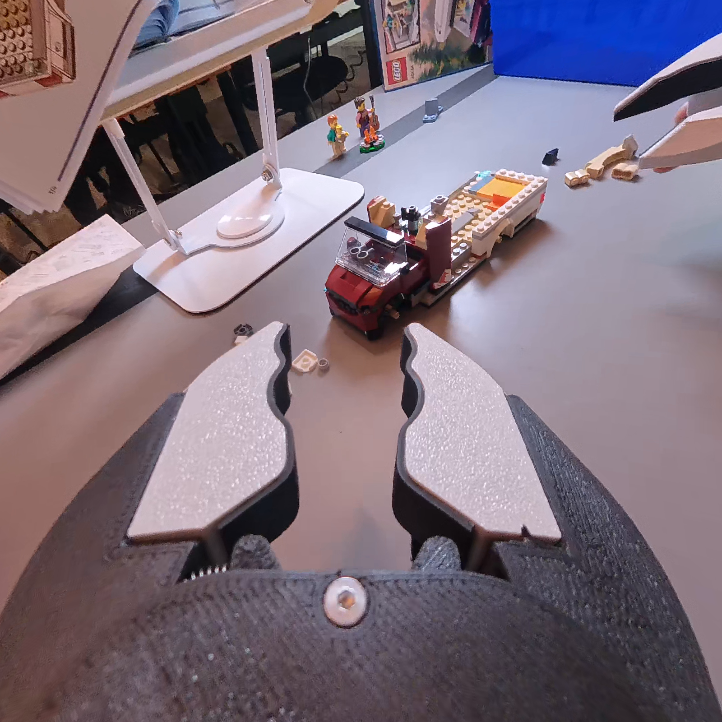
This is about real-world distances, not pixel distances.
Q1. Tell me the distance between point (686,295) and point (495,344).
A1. Approx. 11.5 cm.

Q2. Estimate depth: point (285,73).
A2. Approx. 193.7 cm.

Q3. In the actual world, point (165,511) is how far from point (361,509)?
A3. Approx. 13.3 cm.

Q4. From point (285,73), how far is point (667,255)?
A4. Approx. 234.7 cm.

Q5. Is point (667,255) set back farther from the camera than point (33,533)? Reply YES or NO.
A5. YES.

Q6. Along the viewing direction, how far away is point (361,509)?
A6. Approx. 18.3 cm.

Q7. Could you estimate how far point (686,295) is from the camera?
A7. Approx. 22.6 cm.

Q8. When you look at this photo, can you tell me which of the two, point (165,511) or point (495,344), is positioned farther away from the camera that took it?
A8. Point (495,344).

